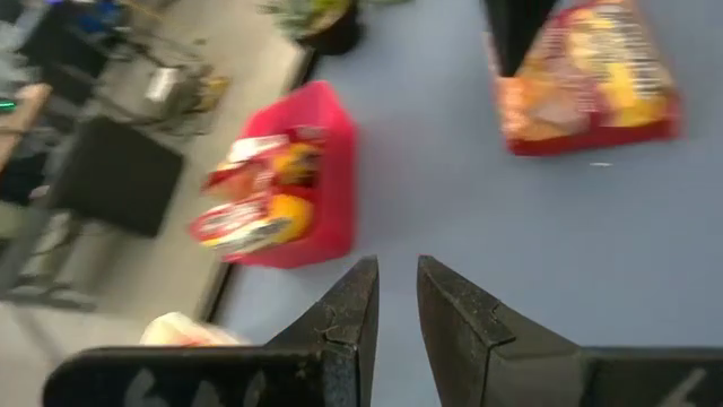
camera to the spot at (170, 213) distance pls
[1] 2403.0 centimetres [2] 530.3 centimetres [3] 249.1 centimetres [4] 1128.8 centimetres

[3] 249.1 centimetres

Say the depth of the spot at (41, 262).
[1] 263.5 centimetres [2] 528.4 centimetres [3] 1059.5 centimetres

[1] 263.5 centimetres

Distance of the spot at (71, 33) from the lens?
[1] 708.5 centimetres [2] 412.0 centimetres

[2] 412.0 centimetres

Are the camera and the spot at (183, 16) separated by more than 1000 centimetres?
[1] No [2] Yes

[1] No

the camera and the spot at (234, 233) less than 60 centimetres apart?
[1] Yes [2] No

[1] Yes

